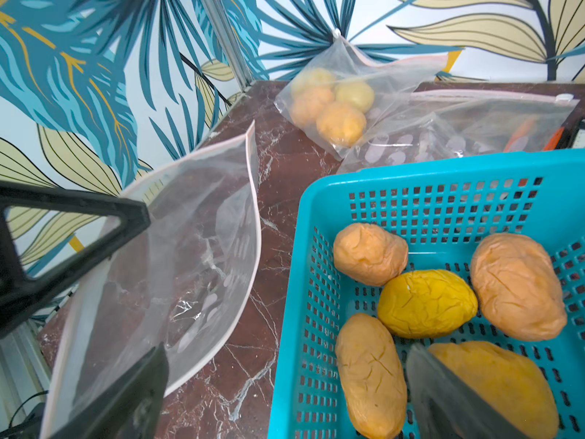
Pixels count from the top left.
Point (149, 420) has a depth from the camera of 8.3 centimeters.
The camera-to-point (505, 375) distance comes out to 18.5 centimeters.
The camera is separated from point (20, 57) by 37.0 centimeters.
